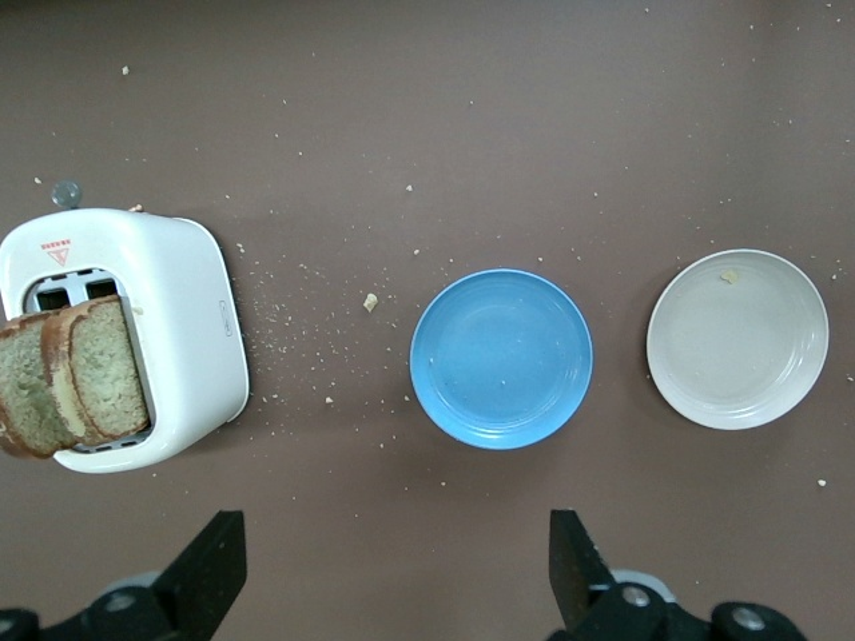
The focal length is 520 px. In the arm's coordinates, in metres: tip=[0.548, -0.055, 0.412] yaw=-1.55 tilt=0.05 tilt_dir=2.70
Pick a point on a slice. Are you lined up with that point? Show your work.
Slice: at (87, 354)
Where the gripper would land: (430, 334)
Gap right in the picture ≈ -0.246 m
Gap up in the picture ≈ 0.020 m, after correcting for the viewing angle (in raw pixels, the point is below the landing spot)
Picture right, in the arm's axes = (cos(yaw), sin(yaw)) = (cos(-1.55), sin(-1.55)) = (0.021, -1.000)
Picture up, in the arm's axes = (-sin(yaw), cos(yaw)) = (1.000, 0.021)
Move = gap right × picture right + gap up × picture up = -0.246 × (0.021, -1.000) + 0.020 × (1.000, 0.021) = (0.015, 0.246) m
New position = tip + move = (0.548, -0.055) + (0.015, 0.246) = (0.563, 0.191) m
Distance to move = √(0.015² + 0.246²) = 0.246 m
Lined up (within 0.02 m)? 0.246 ≥ 0.02, so no
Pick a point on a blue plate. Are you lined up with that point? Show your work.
Blue plate: at (500, 353)
Where the gripper would land: (430, 334)
Gap right in the picture ≈ 0.077 m
Gap up in the picture ≈ -0.024 m
Picture right, in the arm's axes = (cos(yaw), sin(yaw)) = (cos(-1.55), sin(-1.55)) = (0.021, -1.000)
Picture up, in the arm's axes = (-sin(yaw), cos(yaw)) = (1.000, 0.021)
Move = gap right × picture right + gap up × picture up = 0.077 × (0.021, -1.000) + (-0.024) × (1.000, 0.021) = (-0.022, -0.078) m
New position = tip + move = (0.548, -0.055) + (-0.022, -0.078) = (0.526, -0.133) m
Distance to move = √((-0.022)² + (-0.078)²) = 0.081 m
Lined up (within 0.02 m)? 0.081 ≥ 0.02, so no
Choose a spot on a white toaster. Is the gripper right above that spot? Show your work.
White toaster: at (72, 257)
Where the gripper would land: (430, 334)
Gap right in the picture ≈ -0.282 m
Gap up in the picture ≈ 0.092 m
Picture right, in the arm's axes = (cos(yaw), sin(yaw)) = (cos(-1.55), sin(-1.55)) = (0.021, -1.000)
Picture up, in the arm's axes = (-sin(yaw), cos(yaw)) = (1.000, 0.021)
Move = gap right × picture right + gap up × picture up = -0.282 × (0.021, -1.000) + 0.092 × (1.000, 0.021) = (0.086, 0.284) m
New position = tip + move = (0.548, -0.055) + (0.086, 0.284) = (0.634, 0.229) m
Distance to move = √(0.086² + 0.284²) = 0.297 m
Lined up (within 0.02 m)? 0.297 ≥ 0.02, so no
